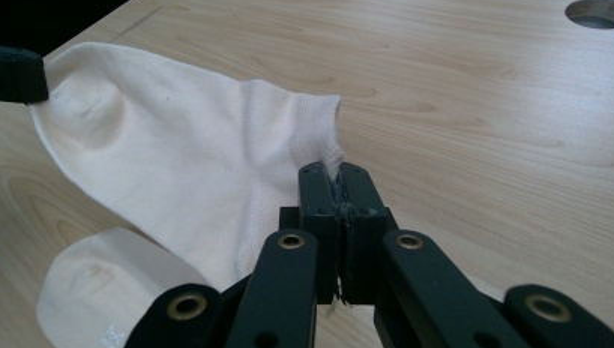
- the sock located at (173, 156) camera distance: 15.7 cm
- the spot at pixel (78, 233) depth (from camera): 24.0 cm
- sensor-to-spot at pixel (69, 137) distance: 16.6 cm
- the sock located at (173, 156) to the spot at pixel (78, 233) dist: 14.4 cm
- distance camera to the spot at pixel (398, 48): 30.1 cm
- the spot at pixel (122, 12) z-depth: 45.2 cm
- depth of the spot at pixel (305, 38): 33.6 cm
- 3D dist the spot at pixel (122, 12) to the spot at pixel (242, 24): 20.8 cm
